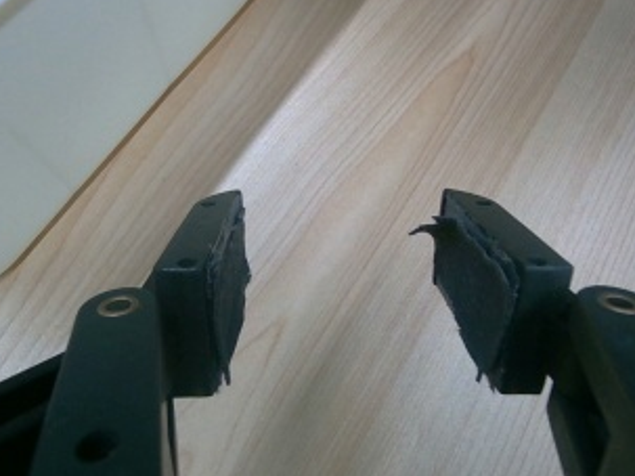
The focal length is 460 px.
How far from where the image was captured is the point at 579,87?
0.633ft

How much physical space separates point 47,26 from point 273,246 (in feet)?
0.308

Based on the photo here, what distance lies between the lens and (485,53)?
0.651 feet

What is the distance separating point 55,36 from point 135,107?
0.161 ft

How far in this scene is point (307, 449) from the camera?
0.141 m

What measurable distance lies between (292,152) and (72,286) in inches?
3.70

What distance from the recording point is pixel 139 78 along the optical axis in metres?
0.163

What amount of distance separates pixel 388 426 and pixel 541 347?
9.1 centimetres

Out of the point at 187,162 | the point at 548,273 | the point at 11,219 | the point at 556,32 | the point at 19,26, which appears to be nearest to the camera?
the point at 548,273

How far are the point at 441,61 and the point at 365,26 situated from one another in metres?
0.038

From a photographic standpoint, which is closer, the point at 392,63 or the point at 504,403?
the point at 504,403

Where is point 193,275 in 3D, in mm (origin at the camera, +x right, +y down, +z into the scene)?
(-19, 6, 68)

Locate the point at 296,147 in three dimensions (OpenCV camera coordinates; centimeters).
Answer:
(-0.8, -3.6, 18.0)

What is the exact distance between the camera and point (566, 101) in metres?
0.190

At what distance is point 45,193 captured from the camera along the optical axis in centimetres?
15.2

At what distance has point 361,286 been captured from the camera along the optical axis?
0.160m

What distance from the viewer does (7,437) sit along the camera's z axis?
0.059 meters

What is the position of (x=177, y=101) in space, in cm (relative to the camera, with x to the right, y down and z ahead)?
(-5.8, -5.6, 18.6)

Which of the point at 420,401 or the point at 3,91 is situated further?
the point at 420,401

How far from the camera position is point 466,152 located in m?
0.180

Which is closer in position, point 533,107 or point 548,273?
point 548,273

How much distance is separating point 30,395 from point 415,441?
11.5 cm

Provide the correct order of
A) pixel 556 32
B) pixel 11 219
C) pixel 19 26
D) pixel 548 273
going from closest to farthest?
pixel 548 273
pixel 19 26
pixel 11 219
pixel 556 32
